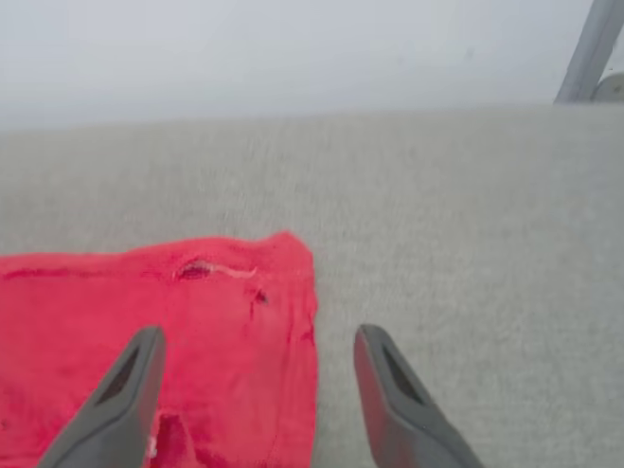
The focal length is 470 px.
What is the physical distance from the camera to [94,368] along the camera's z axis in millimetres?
228

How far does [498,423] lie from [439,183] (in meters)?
0.157

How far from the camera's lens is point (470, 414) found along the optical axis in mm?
223

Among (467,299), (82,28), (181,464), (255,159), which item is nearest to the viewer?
(181,464)

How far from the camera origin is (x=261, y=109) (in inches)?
21.87

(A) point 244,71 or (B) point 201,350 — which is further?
(A) point 244,71

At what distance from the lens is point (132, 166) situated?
13.62 inches

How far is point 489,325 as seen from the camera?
25.2 centimetres

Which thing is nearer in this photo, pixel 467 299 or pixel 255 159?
pixel 467 299

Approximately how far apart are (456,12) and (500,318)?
0.352 m

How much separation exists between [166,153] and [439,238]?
0.210 metres

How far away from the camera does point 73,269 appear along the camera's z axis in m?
0.268

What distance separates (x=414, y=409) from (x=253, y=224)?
0.227m

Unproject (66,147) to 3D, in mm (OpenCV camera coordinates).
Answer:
(-205, -73, 370)

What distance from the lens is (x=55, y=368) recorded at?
22.9 cm

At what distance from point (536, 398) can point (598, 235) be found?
0.117 meters

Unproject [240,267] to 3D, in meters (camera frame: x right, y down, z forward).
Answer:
(-0.041, 0.019, 0.259)

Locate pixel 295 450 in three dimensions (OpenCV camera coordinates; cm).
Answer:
(-0.7, 9.6, 20.2)

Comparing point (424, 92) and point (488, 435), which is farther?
point (424, 92)

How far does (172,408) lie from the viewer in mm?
210

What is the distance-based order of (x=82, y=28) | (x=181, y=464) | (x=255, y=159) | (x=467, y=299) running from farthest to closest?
(x=82, y=28)
(x=255, y=159)
(x=467, y=299)
(x=181, y=464)

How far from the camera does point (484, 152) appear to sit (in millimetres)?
344

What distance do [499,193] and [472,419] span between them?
5.98 inches
